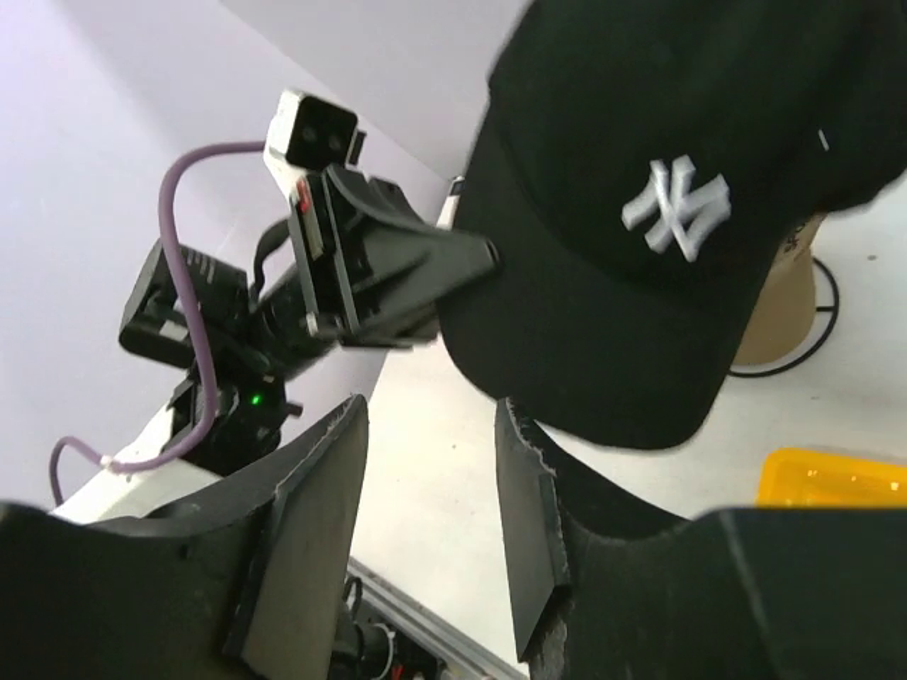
(1) If depth keying removed only the more distant of the black hat at <662, 138> and the tan hat at <782, 318>, would the tan hat at <782, 318> stay in the picture?
Solution: no
(2) Working up from the photo's lower edge, would the black hat at <662, 138> be met sooner than the tan hat at <782, 318>?
Solution: no
(3) By the rule that equal-sized things look smaller with distance, which of two equal-sized objects at these positions would seem smallest, the tan hat at <782, 318> or the black hat at <662, 138>?
Solution: the tan hat
(4) Which way should I slide the picture under the crop box to centre the black hat at <662, 138>, right or left?
Solution: left
